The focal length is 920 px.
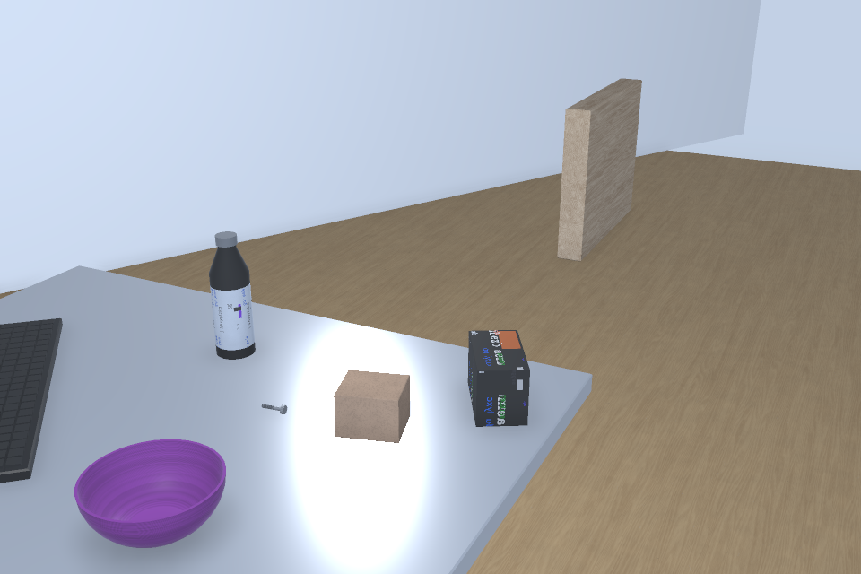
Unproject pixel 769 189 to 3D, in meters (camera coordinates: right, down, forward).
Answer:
(1.688, -0.485, 4.597)

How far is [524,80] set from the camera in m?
4.534

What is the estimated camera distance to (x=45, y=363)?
1.277 meters

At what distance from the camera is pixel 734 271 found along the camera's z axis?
3.554 meters

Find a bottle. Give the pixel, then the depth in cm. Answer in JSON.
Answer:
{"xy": [231, 300], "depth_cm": 128.6}

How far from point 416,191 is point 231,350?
3.085 metres

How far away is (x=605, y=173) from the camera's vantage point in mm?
3763

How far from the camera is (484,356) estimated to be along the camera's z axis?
115.3 centimetres

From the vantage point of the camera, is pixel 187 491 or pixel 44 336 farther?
pixel 44 336

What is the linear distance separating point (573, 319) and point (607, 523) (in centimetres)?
112.8

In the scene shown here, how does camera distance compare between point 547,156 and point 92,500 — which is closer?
point 92,500

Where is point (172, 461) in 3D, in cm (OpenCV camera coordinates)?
(-28.2, 19.1, 101.0)

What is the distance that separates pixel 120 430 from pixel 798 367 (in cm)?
224.5

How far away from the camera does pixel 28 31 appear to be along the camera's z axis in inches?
123.40

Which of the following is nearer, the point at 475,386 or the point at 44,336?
the point at 475,386

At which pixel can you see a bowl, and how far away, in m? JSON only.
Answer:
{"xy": [152, 491], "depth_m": 0.999}

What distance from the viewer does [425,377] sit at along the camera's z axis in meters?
1.271

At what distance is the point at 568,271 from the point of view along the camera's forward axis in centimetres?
355.4

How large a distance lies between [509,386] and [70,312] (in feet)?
2.498
